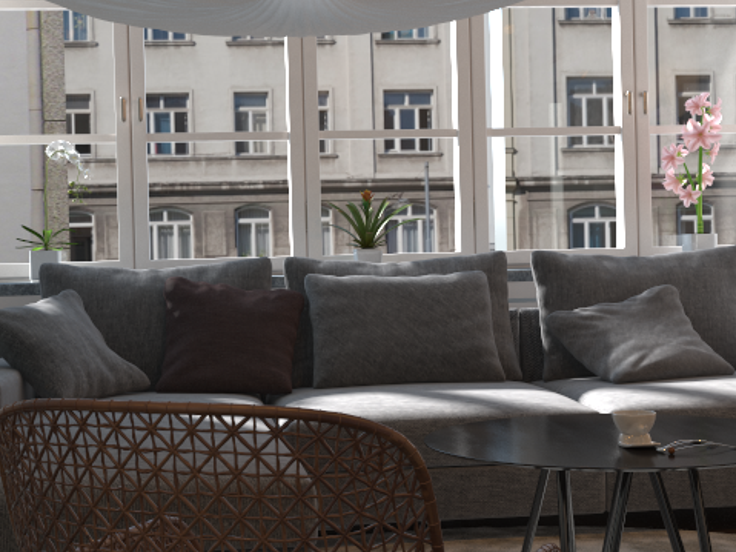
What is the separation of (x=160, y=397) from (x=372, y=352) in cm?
74

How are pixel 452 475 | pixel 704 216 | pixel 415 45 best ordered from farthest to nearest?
pixel 415 45
pixel 704 216
pixel 452 475

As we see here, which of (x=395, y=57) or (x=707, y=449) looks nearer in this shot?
(x=707, y=449)

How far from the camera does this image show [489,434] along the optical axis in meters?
3.11

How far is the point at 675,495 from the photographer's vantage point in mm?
4097

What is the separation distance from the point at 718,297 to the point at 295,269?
1543 millimetres

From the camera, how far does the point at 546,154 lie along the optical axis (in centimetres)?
5541

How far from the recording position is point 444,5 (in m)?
3.05

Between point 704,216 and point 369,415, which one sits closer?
point 369,415

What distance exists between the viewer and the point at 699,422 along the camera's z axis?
3.25 metres

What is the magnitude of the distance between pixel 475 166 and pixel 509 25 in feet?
169

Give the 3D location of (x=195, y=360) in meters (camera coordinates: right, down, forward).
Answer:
(-0.58, 0.28, 4.52)

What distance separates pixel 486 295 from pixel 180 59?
5773 centimetres

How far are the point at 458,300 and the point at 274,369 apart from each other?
70cm

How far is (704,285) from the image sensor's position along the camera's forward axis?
500cm

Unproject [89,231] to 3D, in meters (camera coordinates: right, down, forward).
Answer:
(-12.67, -2.03, 61.58)

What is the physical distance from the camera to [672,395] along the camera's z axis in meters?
4.23

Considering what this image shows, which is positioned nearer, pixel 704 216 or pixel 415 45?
pixel 704 216

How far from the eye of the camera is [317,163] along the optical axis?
17.9 ft

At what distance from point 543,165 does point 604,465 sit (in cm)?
5345

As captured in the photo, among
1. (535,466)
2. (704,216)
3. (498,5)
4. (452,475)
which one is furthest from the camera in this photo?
(704,216)

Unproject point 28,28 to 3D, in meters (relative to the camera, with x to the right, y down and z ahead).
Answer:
(-15.29, -11.14, 60.75)

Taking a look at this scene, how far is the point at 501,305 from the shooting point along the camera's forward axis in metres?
4.92
